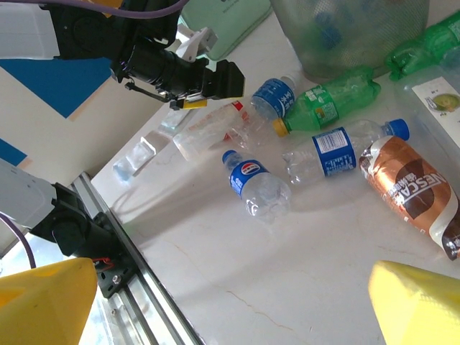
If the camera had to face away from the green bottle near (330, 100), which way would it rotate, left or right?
left
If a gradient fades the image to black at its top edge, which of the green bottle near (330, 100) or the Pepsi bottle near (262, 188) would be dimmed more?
the green bottle
